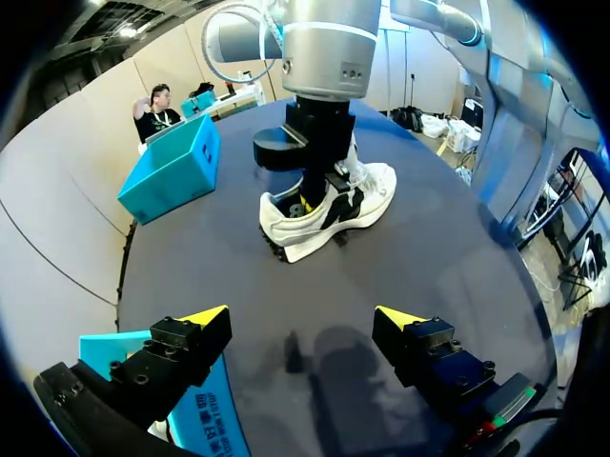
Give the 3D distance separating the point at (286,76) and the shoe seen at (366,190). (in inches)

9.4 inches

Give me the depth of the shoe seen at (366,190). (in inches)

13.4 inches

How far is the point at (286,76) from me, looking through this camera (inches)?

6.3 inches

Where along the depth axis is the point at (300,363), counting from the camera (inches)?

9.9 inches

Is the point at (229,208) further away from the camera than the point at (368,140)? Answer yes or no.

no

